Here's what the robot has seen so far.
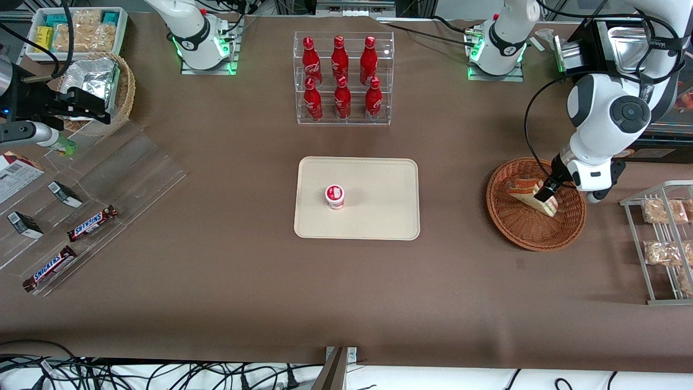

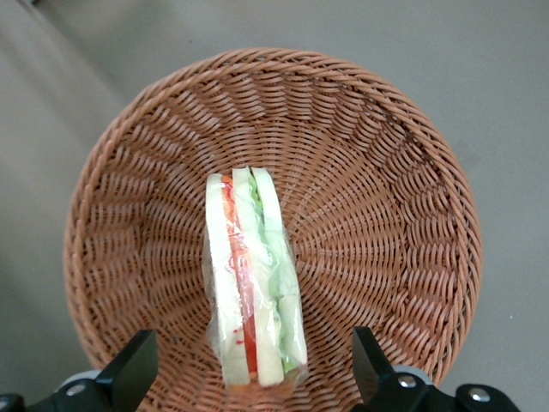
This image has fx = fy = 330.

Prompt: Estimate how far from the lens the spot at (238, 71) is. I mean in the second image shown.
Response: The spot at (238, 71) is at a depth of 23.0 cm.

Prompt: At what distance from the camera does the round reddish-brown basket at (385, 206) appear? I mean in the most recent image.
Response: The z-distance from the camera to the round reddish-brown basket at (385, 206) is 27.1 cm.

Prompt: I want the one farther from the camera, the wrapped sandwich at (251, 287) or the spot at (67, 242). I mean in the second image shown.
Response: Of the pair the wrapped sandwich at (251, 287) and the spot at (67, 242), the one farther out is the spot at (67, 242).

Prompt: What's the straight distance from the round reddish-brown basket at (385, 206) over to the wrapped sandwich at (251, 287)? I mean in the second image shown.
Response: distance from the round reddish-brown basket at (385, 206) to the wrapped sandwich at (251, 287) is roughly 14.1 cm

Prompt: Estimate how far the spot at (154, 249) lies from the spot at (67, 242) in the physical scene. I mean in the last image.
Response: From the spot at (67, 242) to the spot at (154, 249) it is 6.4 cm.

